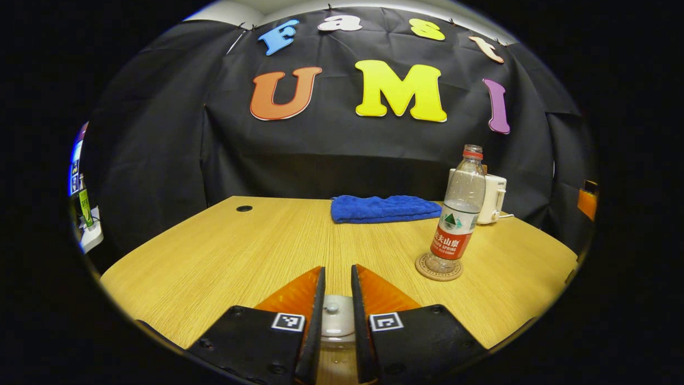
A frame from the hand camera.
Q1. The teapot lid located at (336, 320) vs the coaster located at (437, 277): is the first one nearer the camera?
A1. yes

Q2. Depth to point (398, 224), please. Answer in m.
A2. Around 0.433 metres.

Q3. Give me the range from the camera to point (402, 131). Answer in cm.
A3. Estimated at 55.8 centimetres.

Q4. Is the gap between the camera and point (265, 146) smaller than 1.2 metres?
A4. yes

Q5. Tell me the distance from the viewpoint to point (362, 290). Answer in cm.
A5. The camera is 9.6 centimetres from point (362, 290).

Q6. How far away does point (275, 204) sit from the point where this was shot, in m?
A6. 0.578 metres, roughly.

